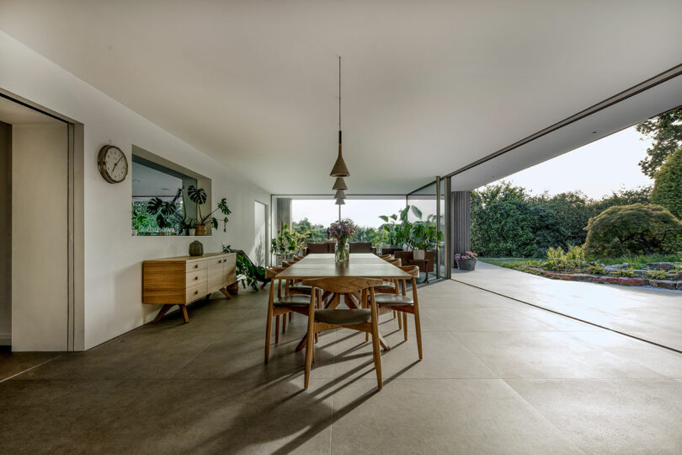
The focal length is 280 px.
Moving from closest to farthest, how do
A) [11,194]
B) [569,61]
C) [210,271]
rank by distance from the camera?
[569,61], [11,194], [210,271]

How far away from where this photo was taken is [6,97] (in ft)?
7.18

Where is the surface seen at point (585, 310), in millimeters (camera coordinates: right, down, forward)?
(3316, 1124, 3816)

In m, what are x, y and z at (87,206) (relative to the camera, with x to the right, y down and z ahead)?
(-2.42, -0.20, 2.69)

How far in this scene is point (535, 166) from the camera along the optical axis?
20.4 feet

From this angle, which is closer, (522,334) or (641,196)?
(522,334)

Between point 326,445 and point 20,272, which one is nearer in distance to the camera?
point 326,445

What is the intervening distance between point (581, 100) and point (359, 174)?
14.6ft

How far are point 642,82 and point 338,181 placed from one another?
130 inches

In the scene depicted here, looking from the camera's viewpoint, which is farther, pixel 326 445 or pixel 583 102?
pixel 583 102

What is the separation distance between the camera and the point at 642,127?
4.52 m

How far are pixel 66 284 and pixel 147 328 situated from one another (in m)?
1.00

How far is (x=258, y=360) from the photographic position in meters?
2.42

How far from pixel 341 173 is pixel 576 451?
261 cm

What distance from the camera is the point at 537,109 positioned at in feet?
10.7

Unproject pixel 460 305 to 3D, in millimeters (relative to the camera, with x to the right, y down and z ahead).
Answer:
(1806, 1173, 4238)

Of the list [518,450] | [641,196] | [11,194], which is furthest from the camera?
[641,196]

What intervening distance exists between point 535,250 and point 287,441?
472 inches

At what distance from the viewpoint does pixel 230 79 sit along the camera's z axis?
8.61 feet

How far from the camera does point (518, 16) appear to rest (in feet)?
6.10

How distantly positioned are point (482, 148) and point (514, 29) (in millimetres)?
3105

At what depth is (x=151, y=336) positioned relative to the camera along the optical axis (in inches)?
119

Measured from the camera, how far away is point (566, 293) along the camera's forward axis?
4.96 meters
